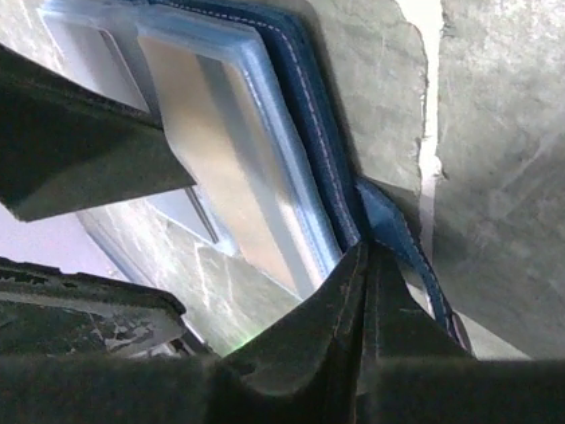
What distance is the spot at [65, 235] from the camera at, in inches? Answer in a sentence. The distance from the camera to the spot at [65, 235] is 29.4 in.
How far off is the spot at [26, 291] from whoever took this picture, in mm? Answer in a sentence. In this image, the depth of the spot at [26, 291] is roughly 138 mm.
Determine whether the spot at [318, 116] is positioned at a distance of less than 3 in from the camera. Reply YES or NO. NO
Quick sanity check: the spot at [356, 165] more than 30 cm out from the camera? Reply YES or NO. NO
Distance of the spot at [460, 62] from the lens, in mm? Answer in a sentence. The spot at [460, 62] is at a depth of 87 mm.
